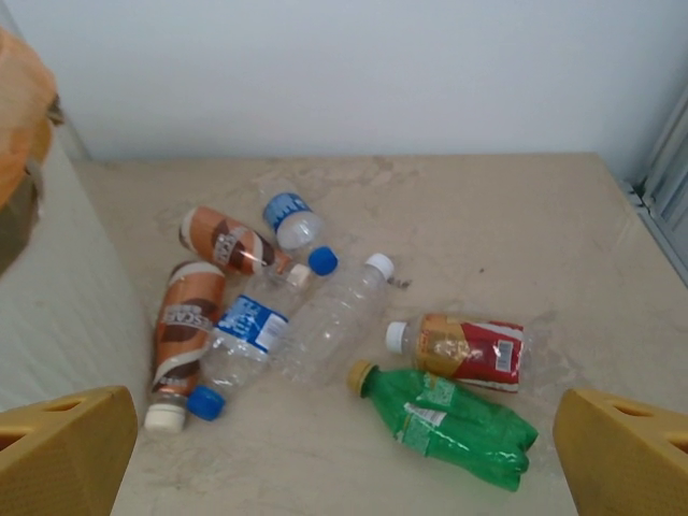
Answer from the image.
[request] Should a hand pushing the green bottle at (x=433, y=414) toward the gripper rest on its right side, camera's view?
[reply] yes
[request] If a gradient fades the image to black at its bottom edge, which of the white cap at (x=378, y=260) or the green bottle at (x=433, y=414) would be dimmed more?
[reply] the green bottle
[request] If this photo were mirrored left-to-right, would the white-labelled bottle at (x=328, y=327) appear on the left or right of the green bottle at (x=433, y=414)?
[reply] right
